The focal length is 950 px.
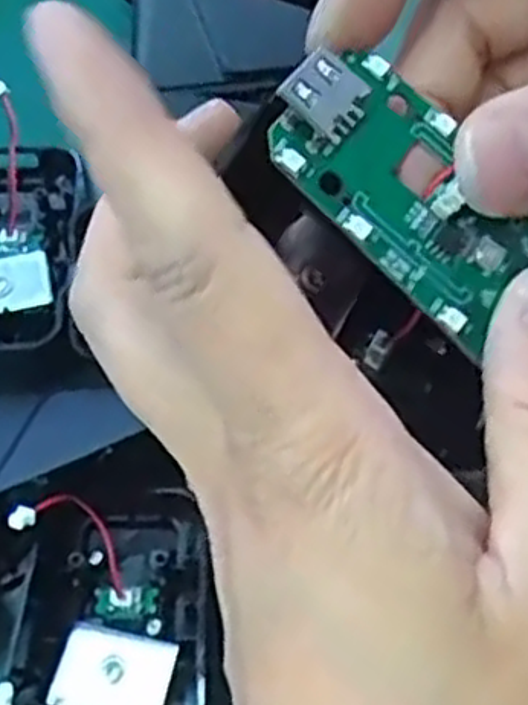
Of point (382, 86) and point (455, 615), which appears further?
point (382, 86)

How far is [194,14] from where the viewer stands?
0.268 metres

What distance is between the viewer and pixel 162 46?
0.893 ft

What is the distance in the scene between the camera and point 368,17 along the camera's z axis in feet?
0.519

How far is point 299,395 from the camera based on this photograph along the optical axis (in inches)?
5.19

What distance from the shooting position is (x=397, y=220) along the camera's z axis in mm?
159

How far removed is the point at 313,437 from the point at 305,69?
62 millimetres

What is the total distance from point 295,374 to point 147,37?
17.4 cm

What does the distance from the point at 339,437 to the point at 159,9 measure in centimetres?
18.3

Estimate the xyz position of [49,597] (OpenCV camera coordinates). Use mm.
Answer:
(-53, 59, 251)

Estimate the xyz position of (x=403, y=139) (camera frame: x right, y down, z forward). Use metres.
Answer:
(0.025, -0.037, 0.162)

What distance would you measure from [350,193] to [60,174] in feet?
0.493

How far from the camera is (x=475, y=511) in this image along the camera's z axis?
14.3cm

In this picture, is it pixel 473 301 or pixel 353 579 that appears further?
pixel 473 301

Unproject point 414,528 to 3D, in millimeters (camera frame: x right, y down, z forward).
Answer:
(20, 23, 129)

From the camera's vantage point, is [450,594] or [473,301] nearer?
[450,594]

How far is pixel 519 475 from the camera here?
0.137 meters

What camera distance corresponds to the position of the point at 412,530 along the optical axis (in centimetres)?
12.9

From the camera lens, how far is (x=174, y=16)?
27.0cm

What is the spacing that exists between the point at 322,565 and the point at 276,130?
0.228 ft

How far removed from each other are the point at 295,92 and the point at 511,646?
8.8 centimetres
